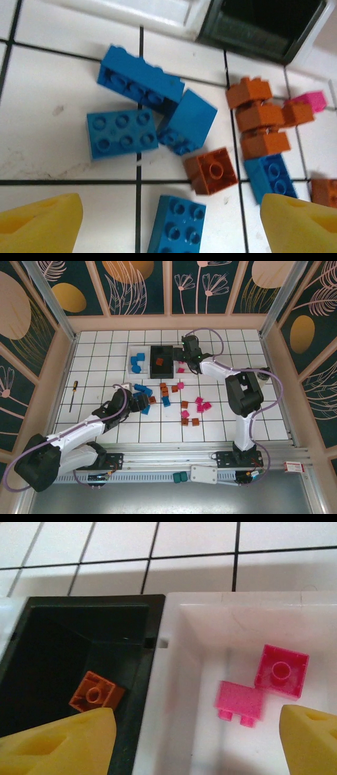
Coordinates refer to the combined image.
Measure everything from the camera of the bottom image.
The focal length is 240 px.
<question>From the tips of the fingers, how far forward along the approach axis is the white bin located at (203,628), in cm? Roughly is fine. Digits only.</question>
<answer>9</answer>
